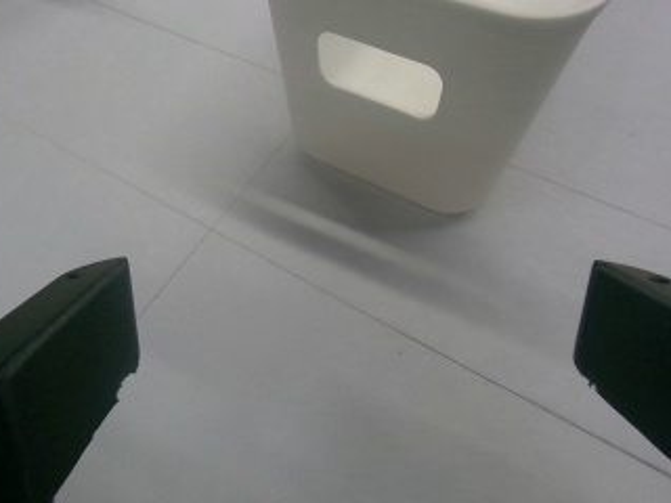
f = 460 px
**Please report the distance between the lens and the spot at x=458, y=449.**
150 millimeters

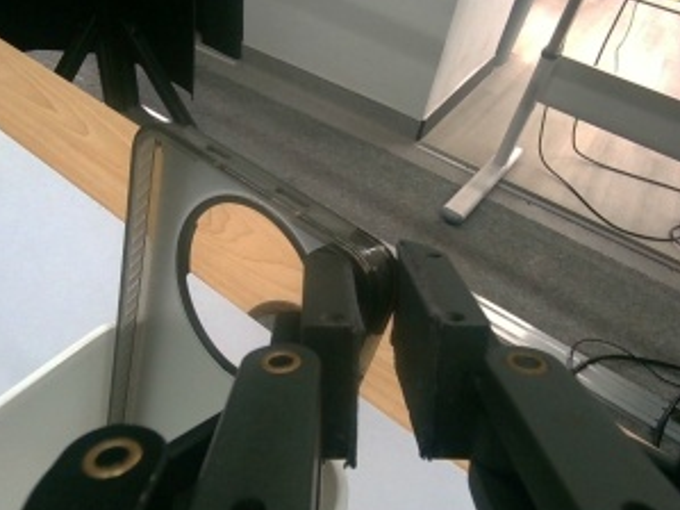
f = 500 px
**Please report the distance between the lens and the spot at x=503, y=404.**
64 millimeters

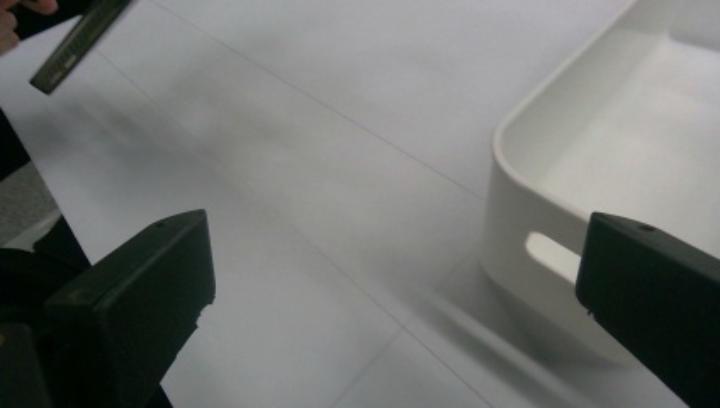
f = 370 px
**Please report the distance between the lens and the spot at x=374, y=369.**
183 millimeters

